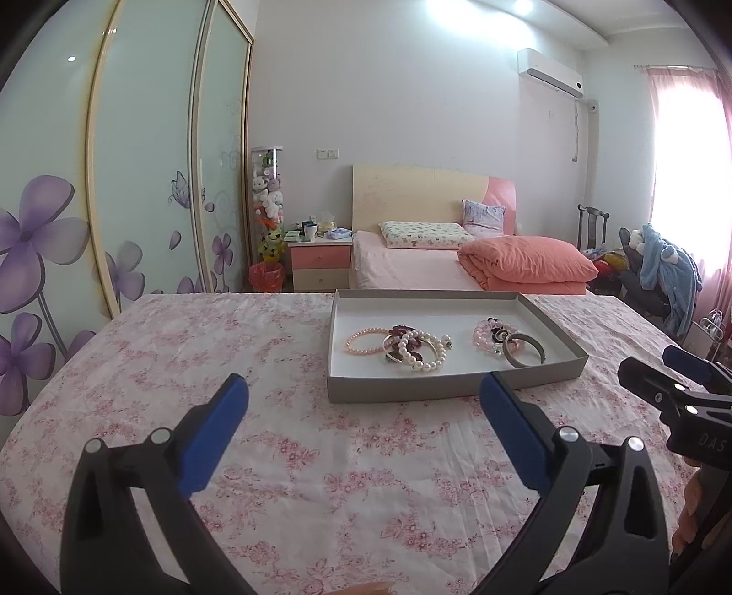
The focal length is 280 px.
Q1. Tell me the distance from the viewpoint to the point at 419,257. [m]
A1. Close to 1.711 metres.

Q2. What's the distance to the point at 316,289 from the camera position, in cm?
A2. About 211.0 centimetres.

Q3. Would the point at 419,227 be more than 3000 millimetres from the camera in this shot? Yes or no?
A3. No.

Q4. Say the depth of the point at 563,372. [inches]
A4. That's 10.8 inches.

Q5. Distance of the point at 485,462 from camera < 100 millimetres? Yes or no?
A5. No.

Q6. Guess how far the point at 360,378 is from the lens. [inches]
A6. Roughly 9.9 inches from the viewpoint.

